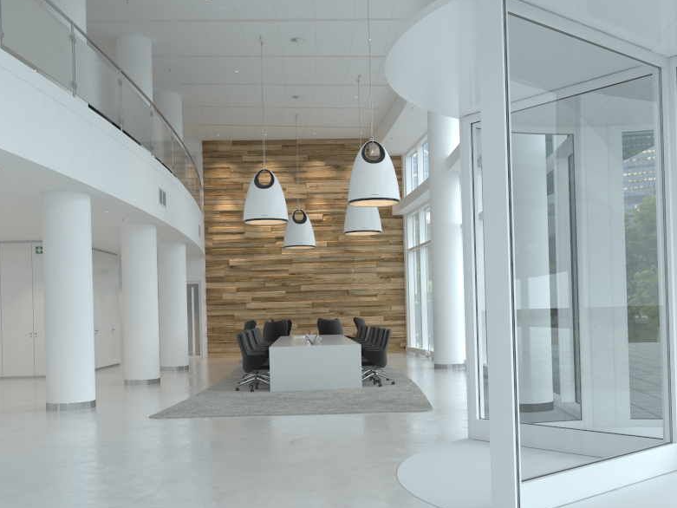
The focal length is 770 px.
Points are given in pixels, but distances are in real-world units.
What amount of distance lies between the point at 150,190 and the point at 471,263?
8.09 metres

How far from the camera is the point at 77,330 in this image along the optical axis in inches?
434

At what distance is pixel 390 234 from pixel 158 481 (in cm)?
1855

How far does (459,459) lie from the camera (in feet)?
20.7

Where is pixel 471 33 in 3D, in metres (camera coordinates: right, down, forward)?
(0.90, -1.49, 5.29)

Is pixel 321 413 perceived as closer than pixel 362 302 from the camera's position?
Yes

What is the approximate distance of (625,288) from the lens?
392 cm

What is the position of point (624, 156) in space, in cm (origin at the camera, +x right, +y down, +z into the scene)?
(148, -51, 396)

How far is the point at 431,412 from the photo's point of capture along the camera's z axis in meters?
9.38

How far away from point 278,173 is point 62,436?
1642 cm

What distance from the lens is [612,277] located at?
395 cm

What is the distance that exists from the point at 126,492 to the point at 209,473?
76 cm

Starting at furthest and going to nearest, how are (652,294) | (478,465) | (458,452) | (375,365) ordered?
1. (375,365)
2. (458,452)
3. (478,465)
4. (652,294)

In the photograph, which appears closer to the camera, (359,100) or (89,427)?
(89,427)

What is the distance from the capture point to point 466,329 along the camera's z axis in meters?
7.42

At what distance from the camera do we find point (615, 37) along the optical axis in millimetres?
4024

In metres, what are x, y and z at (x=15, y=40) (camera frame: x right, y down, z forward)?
(-3.61, -2.38, 9.00)

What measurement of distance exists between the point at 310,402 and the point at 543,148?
283 inches

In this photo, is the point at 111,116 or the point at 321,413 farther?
the point at 111,116

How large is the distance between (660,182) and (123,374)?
51.0ft

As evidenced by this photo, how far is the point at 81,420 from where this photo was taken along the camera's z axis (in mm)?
9699

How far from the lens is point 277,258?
23943 millimetres

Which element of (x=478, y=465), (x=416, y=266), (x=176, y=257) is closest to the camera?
(x=478, y=465)
